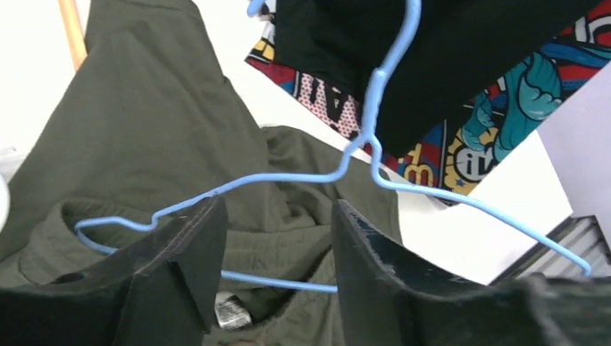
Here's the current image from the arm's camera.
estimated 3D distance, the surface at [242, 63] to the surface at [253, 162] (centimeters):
14.1
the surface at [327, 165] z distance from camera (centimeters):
42.1
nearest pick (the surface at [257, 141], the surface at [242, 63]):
surface at [257, 141]
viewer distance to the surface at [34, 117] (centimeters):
31.8
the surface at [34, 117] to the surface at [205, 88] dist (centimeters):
14.8
